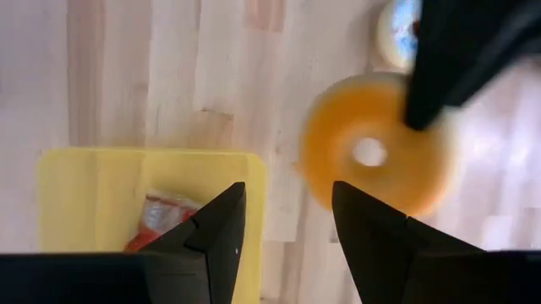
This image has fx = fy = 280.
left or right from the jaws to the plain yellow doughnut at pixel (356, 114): right
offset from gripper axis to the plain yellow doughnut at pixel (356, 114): right: 1.3 inches and up: 1.0 inches
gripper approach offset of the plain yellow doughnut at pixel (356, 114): 1.4 inches
